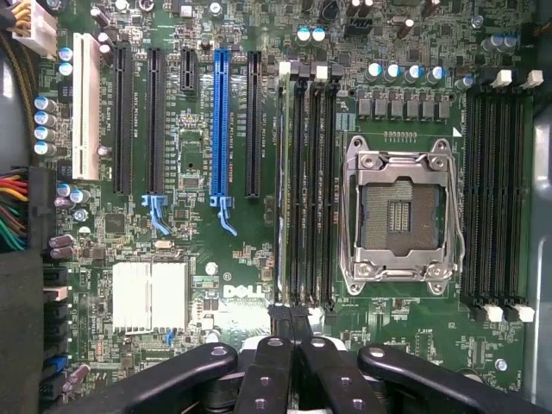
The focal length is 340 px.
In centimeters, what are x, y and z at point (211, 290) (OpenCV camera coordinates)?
(-4.1, 5.1, 22.0)

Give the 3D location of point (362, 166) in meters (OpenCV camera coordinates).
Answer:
(0.056, -0.028, 0.217)

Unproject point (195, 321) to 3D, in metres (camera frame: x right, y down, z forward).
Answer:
(-0.052, 0.072, 0.220)

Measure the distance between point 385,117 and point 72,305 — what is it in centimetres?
23.7

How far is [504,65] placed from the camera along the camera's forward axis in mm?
225

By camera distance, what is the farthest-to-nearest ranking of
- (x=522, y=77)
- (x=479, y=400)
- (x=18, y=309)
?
(x=522, y=77) > (x=18, y=309) > (x=479, y=400)

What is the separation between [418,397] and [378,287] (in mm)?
138

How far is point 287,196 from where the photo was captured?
219mm

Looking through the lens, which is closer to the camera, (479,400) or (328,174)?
(479,400)

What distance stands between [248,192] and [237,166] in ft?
0.061

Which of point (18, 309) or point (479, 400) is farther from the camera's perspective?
point (18, 309)

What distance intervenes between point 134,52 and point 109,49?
0.051 ft

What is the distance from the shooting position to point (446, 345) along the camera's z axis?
0.747ft

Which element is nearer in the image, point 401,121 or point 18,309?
point 18,309

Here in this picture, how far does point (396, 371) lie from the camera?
3.63 inches

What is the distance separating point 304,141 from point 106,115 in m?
0.127

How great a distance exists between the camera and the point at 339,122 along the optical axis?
0.221 m

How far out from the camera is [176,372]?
0.289ft

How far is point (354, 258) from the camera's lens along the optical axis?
220mm

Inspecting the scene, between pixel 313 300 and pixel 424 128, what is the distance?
0.443ft

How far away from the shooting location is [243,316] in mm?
221

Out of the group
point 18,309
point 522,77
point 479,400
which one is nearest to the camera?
point 479,400

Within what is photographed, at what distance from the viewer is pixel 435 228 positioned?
223mm
